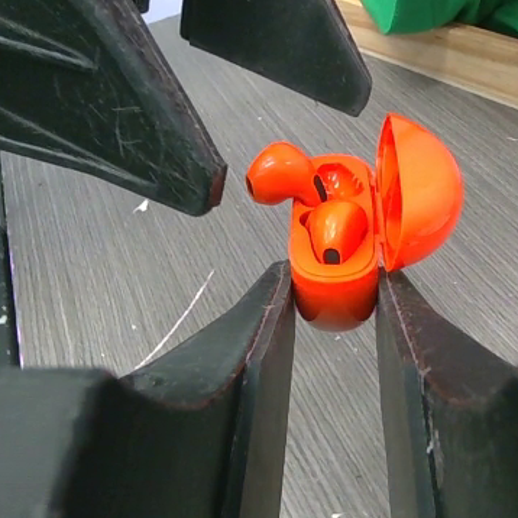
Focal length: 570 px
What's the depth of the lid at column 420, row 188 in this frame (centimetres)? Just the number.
11.9
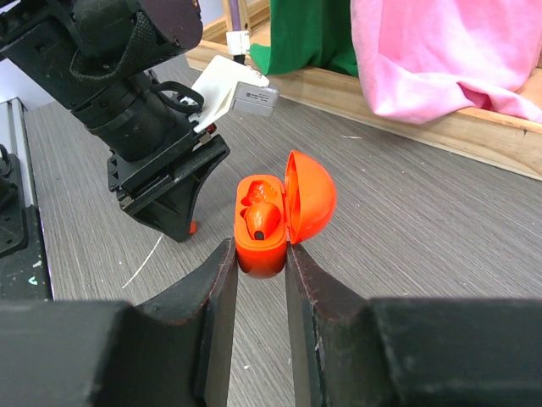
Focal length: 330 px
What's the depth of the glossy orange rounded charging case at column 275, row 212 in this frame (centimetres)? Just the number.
12.7
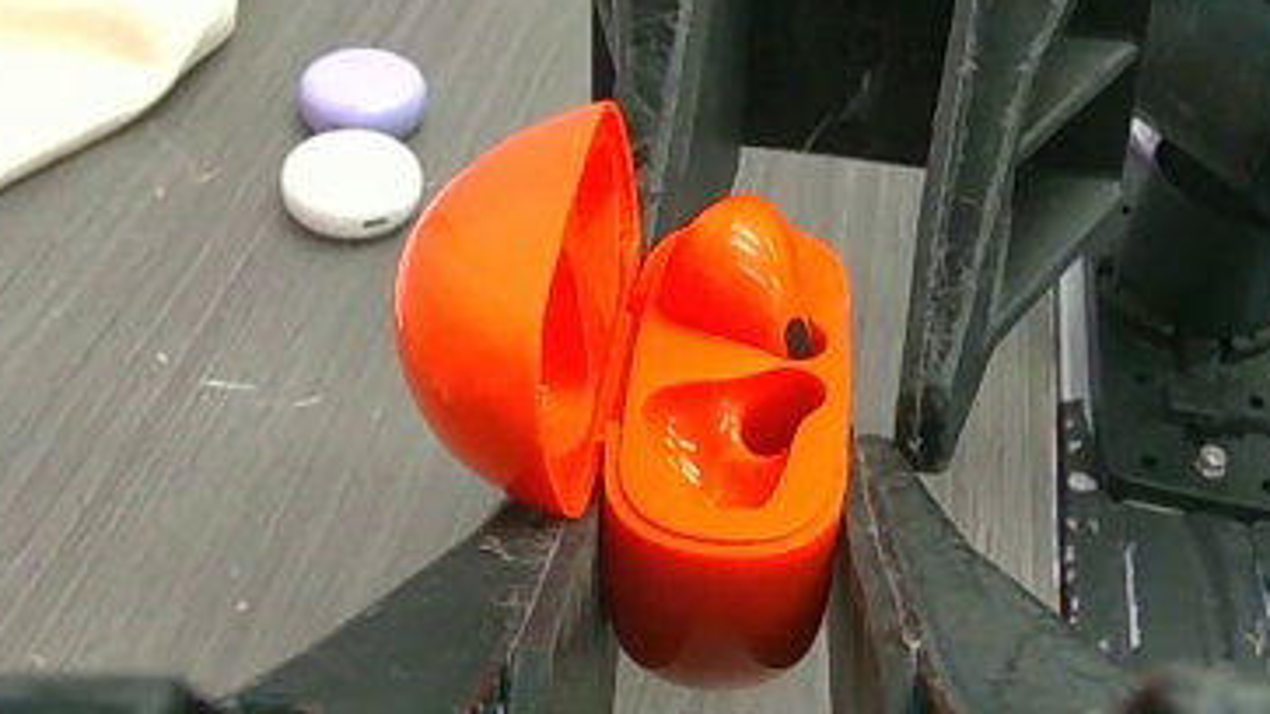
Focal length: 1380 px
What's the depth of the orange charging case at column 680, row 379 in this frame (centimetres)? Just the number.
11.9
